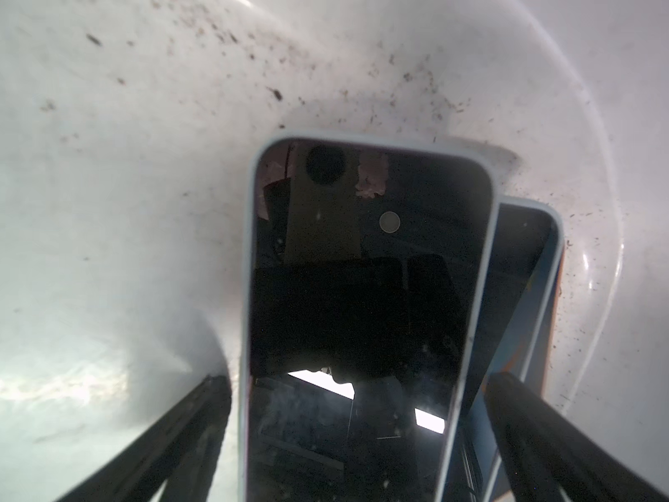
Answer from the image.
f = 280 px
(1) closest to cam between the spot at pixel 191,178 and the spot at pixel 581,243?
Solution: the spot at pixel 191,178
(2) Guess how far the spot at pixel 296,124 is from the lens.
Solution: 8.5 centimeters
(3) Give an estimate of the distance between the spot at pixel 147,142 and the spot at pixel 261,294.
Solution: 4.9 centimeters
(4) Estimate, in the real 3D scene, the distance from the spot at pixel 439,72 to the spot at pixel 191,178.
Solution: 8.3 centimeters
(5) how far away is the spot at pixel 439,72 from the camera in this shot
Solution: 8.8 centimeters
